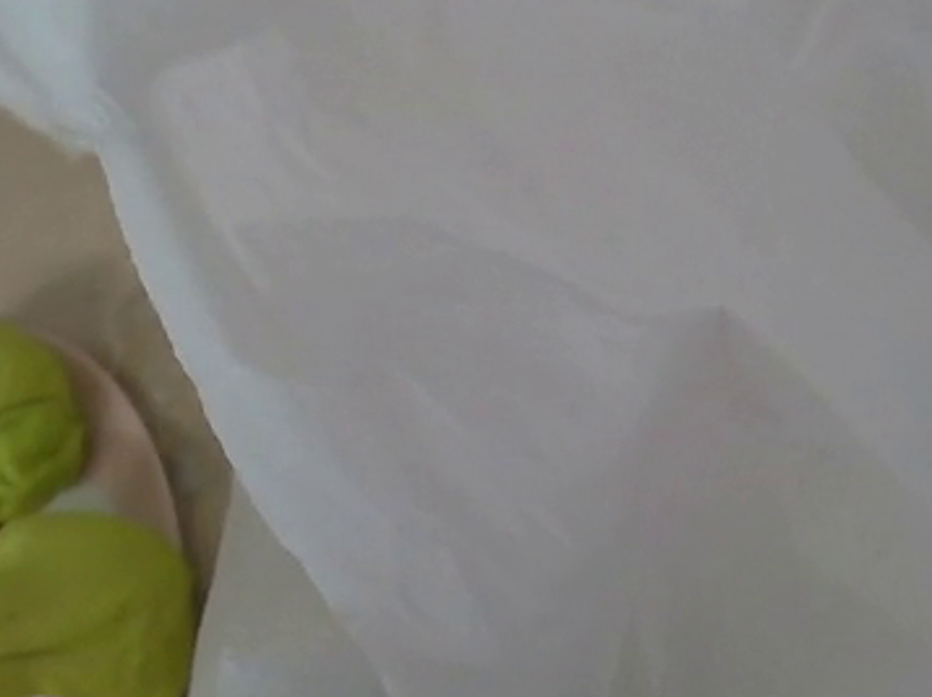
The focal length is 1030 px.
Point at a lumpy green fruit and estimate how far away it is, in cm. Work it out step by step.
Location: (74, 617)
Endpoints: (42, 515), (46, 695)
Apparent span = √((46 − 42)² + (695 − 515)²) = 180 px
Actual span ≈ 5.3 cm
Depth = focal length × actual span ÷ apparent span = 1030 × 5.3 ÷ 180 = 30.3 cm
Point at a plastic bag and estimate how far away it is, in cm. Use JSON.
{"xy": [740, 238], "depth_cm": 26.8}
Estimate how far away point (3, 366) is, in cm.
33.7
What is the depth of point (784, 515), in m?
0.26
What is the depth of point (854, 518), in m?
0.25
